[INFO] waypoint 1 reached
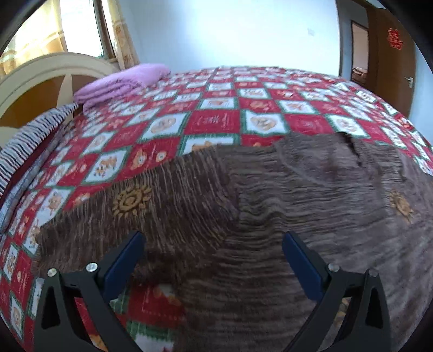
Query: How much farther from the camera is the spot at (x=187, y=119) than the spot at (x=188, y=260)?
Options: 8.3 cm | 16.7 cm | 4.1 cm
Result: 16.7 cm
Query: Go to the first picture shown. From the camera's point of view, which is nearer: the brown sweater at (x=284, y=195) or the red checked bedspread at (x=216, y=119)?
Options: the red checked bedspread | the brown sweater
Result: the brown sweater
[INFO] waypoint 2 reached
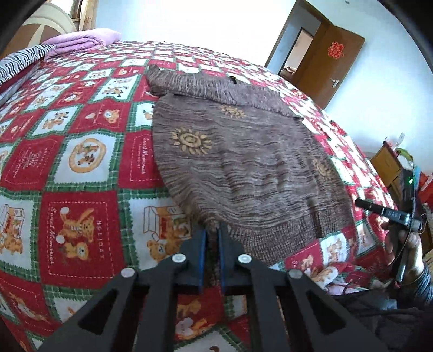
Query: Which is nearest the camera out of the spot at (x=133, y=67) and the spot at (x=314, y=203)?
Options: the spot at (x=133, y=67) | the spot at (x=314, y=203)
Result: the spot at (x=314, y=203)
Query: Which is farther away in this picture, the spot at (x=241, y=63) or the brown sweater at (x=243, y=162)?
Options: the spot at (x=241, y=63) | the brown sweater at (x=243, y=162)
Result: the spot at (x=241, y=63)
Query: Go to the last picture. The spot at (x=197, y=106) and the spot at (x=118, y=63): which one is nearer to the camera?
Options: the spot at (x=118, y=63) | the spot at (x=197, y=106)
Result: the spot at (x=197, y=106)
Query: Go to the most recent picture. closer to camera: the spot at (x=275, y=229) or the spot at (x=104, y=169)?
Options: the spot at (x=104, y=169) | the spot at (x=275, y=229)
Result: the spot at (x=104, y=169)
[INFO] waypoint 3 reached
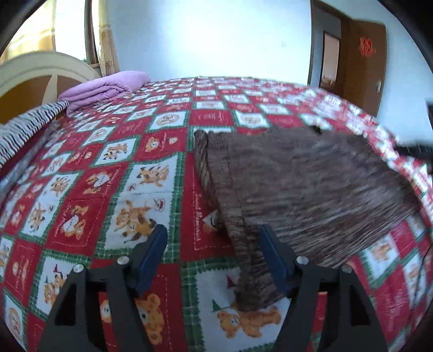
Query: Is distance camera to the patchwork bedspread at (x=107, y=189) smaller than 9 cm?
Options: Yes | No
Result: No
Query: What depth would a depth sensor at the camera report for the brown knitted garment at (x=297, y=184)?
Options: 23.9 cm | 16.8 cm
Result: 16.8 cm
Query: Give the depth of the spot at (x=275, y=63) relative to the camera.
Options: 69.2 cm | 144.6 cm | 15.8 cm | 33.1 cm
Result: 144.6 cm
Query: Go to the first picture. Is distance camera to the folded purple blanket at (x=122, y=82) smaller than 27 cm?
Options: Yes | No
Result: No
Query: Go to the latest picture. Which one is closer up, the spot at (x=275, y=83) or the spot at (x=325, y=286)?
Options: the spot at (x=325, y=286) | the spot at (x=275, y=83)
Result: the spot at (x=325, y=286)
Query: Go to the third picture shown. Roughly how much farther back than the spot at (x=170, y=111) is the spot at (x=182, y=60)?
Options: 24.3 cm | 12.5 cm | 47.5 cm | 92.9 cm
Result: 92.9 cm
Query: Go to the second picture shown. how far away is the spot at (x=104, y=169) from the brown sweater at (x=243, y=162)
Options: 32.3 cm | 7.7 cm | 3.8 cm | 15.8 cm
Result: 15.8 cm
